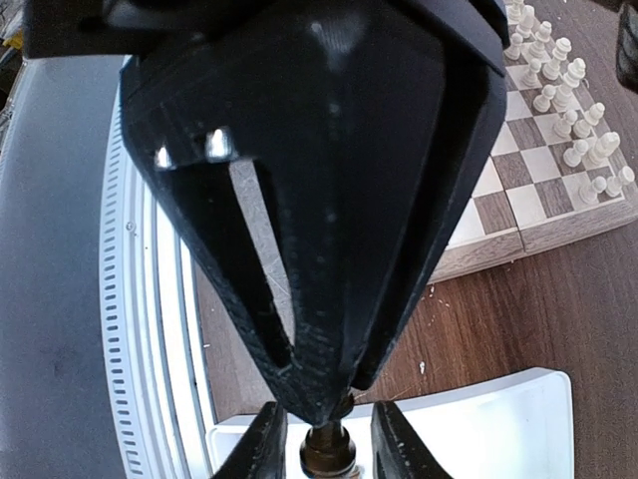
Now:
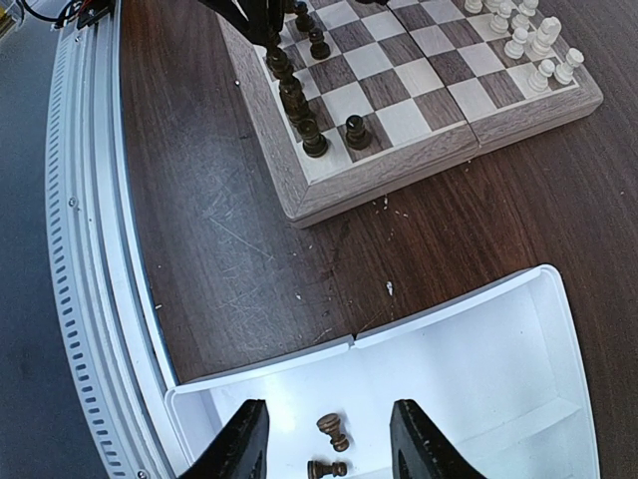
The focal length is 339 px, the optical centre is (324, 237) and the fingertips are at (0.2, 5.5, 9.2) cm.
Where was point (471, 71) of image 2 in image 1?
[529, 176]
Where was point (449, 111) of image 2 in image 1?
[503, 216]
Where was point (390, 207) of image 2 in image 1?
[435, 295]
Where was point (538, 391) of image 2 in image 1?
[534, 471]
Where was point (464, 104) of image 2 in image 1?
[518, 210]
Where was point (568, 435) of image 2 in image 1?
out of view
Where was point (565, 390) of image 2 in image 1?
[555, 474]
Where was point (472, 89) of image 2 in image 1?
[527, 195]
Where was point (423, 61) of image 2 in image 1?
[487, 160]
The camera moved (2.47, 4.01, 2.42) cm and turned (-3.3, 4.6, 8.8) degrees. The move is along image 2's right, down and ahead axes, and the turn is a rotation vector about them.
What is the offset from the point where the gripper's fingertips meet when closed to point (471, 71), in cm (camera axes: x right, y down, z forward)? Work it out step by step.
Match in image 1: (529, 176)
Lens distortion: too large to triangulate
Depth by eye: about 22.1 cm
Right of the camera: about 11.2 cm
Down from the camera: about -12.6 cm
Offset = (right, down, depth) - fingertips = (11.2, -12.6, 22.1) - (0.2, 5.5, 9.2) = (11.0, -18.1, 12.9) cm
Between the fingers? no
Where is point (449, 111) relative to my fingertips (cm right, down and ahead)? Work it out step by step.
Match in image 1: (503, 216)
Lens distortion: too large to triangulate
Depth by eye: about 21.8 cm
Right of the camera: about 8.9 cm
Down from the camera: about -8.9 cm
Offset = (right, down, depth) - fingertips = (8.9, -8.9, 21.8) - (0.2, 5.5, 9.2) = (8.7, -14.4, 12.6) cm
Between the fingers? no
